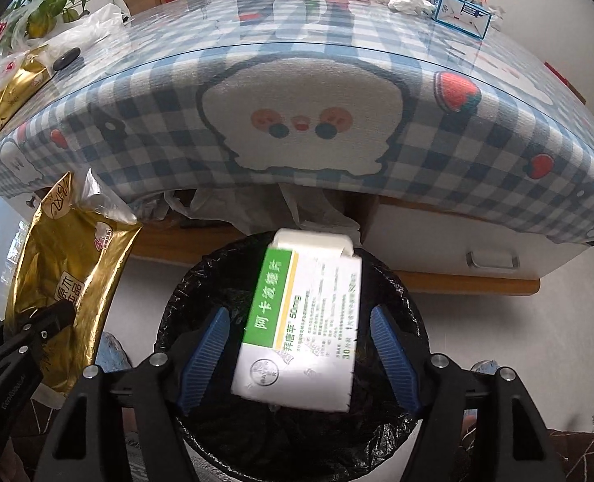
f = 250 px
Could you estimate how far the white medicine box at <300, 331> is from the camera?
Close to 120mm.
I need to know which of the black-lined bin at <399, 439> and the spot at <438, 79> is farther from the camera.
The black-lined bin at <399, 439> is deeper.
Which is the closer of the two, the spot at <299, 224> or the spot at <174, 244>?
The spot at <299, 224>, by the look of it.
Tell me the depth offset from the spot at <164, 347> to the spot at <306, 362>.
I'd say -113mm.
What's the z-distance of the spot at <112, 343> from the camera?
Roughly 434mm.
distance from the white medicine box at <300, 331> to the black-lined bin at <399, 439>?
My estimate is 180mm.
